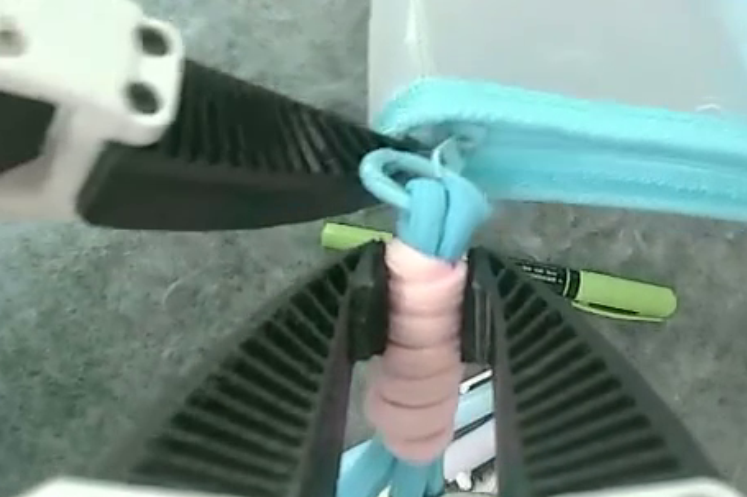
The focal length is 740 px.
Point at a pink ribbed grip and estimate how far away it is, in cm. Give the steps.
Pixel: (412, 397)
Endpoints: (386, 349), (459, 358)
Size in the image = √((459 − 386)² + (358 − 349)²) = 74 px
Actual size ≈ 1.3 cm
Depth = focal length × actual size / size in the image = 740 × 1.3 / 74 = 13.0 cm
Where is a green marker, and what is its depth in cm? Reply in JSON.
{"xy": [601, 294], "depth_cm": 29.3}
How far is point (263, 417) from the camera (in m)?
0.091
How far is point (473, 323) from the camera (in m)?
0.126
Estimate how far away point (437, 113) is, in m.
0.162
